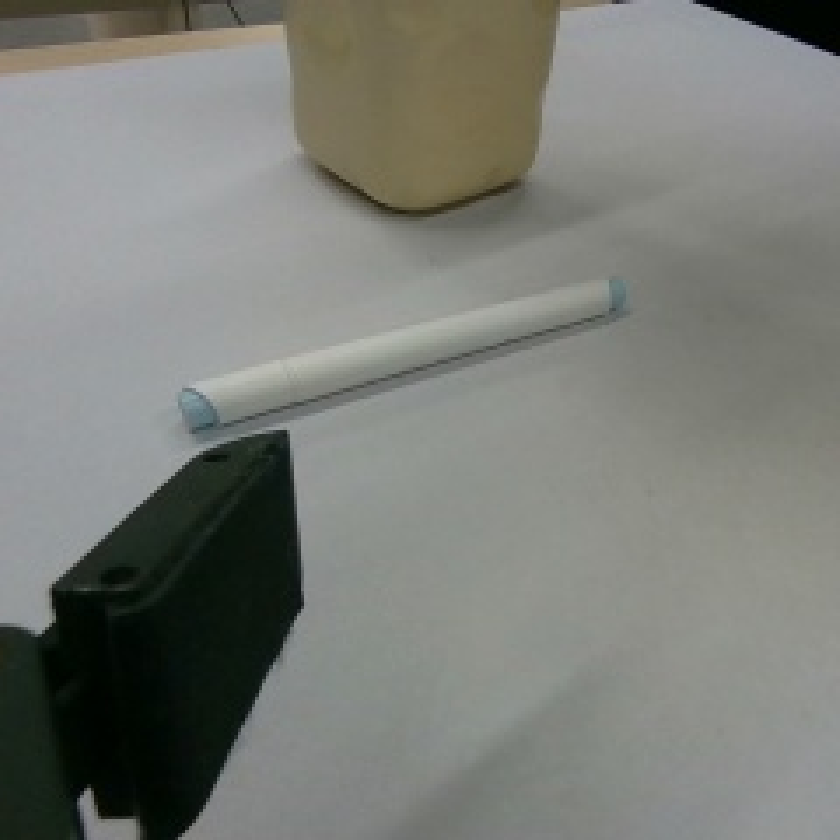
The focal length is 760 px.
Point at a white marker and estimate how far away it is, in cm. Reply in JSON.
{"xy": [292, 379], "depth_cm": 20.6}
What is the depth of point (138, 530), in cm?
7.3
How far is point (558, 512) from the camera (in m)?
0.20
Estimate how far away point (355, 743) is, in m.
0.15
